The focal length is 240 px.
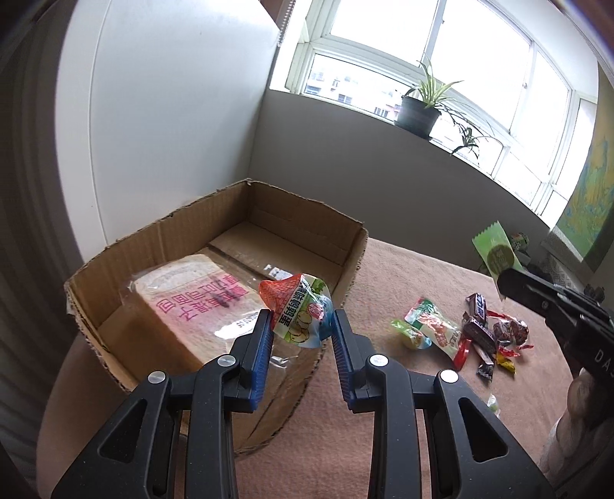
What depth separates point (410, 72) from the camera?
101.2 centimetres

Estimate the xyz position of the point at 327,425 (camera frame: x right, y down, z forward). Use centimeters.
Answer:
(1.8, 12.6, 14.1)

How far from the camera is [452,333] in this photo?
8.99 inches

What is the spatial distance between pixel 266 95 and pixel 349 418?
76.7 centimetres

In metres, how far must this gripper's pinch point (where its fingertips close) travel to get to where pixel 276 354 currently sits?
0.070

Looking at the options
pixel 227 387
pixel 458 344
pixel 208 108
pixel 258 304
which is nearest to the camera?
pixel 227 387

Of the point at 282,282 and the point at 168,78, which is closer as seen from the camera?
the point at 282,282

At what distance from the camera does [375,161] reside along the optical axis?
0.694 meters

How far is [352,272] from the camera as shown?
0.203 meters

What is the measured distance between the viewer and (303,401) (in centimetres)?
15.4

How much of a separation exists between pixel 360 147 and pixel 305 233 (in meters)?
0.518

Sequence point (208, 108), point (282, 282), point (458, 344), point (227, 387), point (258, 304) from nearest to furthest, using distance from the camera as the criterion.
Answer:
point (227, 387) → point (282, 282) → point (258, 304) → point (458, 344) → point (208, 108)

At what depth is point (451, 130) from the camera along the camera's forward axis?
1.209m

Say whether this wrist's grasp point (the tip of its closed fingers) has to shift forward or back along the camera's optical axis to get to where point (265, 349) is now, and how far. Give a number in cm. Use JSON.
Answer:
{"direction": "back", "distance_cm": 4.3}

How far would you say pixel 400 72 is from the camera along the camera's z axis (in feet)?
3.359

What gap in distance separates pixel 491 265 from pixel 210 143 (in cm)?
44.2

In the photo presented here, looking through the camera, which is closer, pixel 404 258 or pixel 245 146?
pixel 404 258

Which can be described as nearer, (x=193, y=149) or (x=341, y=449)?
(x=341, y=449)

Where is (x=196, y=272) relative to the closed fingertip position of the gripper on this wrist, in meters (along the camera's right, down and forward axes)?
(-0.087, -0.020, 0.049)

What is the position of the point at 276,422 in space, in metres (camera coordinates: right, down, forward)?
(-0.013, 0.084, 0.097)

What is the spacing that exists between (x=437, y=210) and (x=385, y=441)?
0.900 meters

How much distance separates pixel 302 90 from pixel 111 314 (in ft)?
4.744

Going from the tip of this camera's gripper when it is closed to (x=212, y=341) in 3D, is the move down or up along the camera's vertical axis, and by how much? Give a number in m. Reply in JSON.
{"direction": "down", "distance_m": 0.019}

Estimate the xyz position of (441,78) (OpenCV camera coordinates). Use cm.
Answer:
(90.1, -114.6, 101.3)

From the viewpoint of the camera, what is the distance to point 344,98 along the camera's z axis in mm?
1210

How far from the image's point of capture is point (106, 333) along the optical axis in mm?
137

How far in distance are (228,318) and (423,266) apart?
32.5 cm
